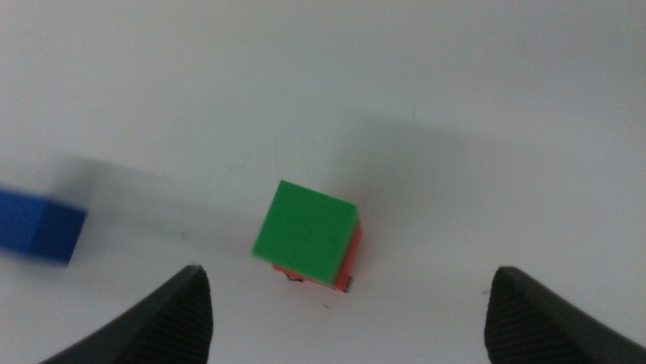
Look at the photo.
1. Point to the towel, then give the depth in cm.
I'd need a view that shows the towel, and this one doesn't.
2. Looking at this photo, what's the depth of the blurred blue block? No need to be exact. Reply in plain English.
It's 35 centimetres away.
